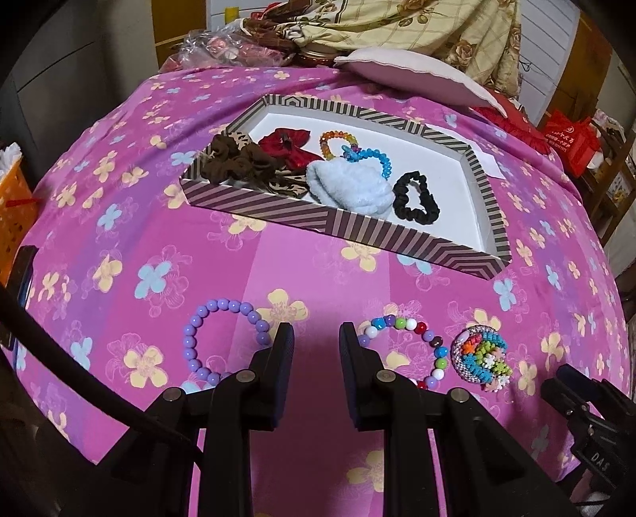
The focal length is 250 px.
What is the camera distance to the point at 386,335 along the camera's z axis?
0.18 m

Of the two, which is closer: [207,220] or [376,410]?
[376,410]

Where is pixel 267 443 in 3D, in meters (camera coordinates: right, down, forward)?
(-0.034, 0.118, 0.130)

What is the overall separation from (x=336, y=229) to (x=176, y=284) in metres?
0.15

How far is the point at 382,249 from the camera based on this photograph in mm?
218

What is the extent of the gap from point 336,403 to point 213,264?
147 millimetres

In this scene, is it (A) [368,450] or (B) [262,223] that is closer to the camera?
(A) [368,450]

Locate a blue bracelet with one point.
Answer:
(373, 157)

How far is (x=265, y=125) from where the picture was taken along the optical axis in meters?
0.31

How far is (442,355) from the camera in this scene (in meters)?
0.16

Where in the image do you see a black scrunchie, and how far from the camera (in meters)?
(415, 196), 0.260 meters

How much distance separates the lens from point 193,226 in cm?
21.3

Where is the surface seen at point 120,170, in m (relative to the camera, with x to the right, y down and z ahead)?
(-0.279, -0.136, 0.241)

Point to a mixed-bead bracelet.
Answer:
(402, 350)

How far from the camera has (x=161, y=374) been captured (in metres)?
0.14

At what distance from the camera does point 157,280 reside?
7.12 inches

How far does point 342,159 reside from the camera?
0.23 meters

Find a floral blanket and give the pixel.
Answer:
(417, 28)

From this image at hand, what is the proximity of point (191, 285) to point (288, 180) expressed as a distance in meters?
0.14

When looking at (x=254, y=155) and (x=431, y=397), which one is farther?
(x=254, y=155)

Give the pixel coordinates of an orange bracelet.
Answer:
[338,139]

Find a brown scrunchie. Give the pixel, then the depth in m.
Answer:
(235, 160), 0.194 m

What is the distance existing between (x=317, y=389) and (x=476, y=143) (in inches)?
21.03
